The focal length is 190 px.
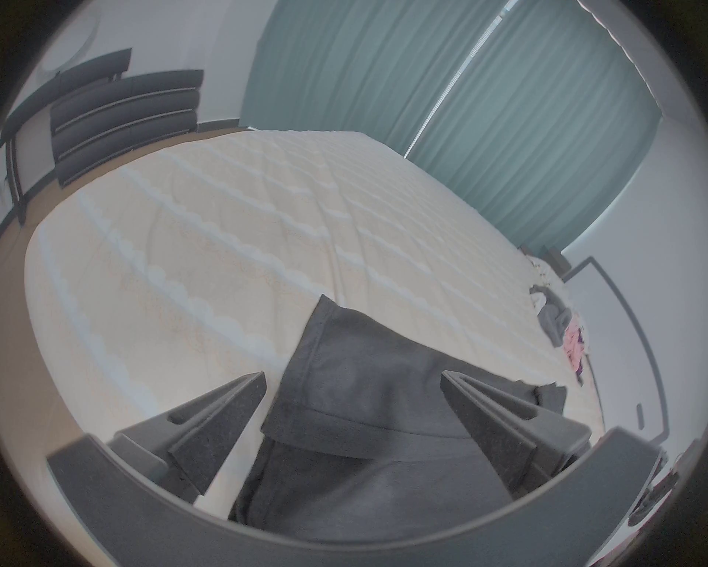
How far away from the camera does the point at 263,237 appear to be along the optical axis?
0.634ft

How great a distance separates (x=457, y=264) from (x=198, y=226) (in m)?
0.441

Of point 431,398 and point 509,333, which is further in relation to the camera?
point 509,333

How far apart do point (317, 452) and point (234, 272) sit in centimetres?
15.6

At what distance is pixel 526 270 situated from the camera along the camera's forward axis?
822mm

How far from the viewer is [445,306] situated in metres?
0.270

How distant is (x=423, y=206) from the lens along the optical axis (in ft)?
1.693

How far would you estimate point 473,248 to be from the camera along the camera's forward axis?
0.514 metres

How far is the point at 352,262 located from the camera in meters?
0.233

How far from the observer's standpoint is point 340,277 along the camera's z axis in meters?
0.209

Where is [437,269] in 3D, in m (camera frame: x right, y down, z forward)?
(0.147, -0.026, 0.321)

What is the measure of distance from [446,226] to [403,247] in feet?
0.911

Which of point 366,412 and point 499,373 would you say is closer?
point 366,412

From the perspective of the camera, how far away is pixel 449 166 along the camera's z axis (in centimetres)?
124.2

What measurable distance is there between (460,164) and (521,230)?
832 millimetres

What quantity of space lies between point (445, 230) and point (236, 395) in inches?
21.07

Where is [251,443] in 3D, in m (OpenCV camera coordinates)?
(-0.064, 0.100, 0.090)

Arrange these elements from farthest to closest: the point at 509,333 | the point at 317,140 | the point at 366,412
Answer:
the point at 317,140 → the point at 509,333 → the point at 366,412

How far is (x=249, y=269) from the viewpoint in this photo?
164mm

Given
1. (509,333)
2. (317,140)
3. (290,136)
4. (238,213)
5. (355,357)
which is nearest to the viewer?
(355,357)

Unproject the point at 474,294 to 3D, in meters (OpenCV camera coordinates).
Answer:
(0.238, 0.020, 0.338)

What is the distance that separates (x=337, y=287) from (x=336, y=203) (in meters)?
0.173

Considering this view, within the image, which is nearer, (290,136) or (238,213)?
(238,213)
